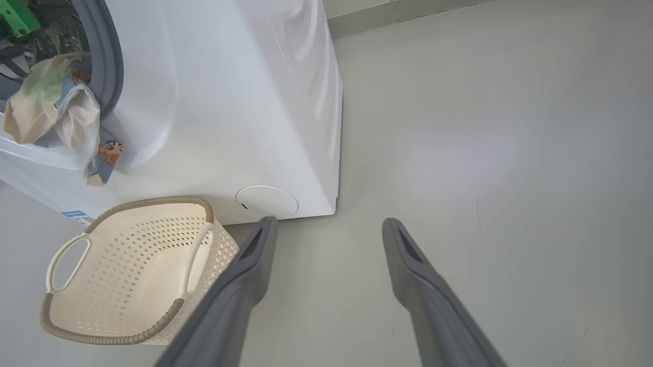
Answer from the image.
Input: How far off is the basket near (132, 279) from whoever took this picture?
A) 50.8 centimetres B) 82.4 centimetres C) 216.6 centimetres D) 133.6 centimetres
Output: A) 50.8 centimetres
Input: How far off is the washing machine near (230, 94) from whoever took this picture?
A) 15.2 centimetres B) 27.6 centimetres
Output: B) 27.6 centimetres
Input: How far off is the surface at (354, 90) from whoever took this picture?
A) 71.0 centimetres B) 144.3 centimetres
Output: A) 71.0 centimetres
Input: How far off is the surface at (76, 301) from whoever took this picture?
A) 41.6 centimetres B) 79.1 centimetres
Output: A) 41.6 centimetres
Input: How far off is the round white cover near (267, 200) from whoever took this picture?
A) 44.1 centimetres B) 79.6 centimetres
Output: A) 44.1 centimetres
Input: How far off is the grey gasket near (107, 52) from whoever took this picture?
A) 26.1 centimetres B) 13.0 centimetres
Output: A) 26.1 centimetres
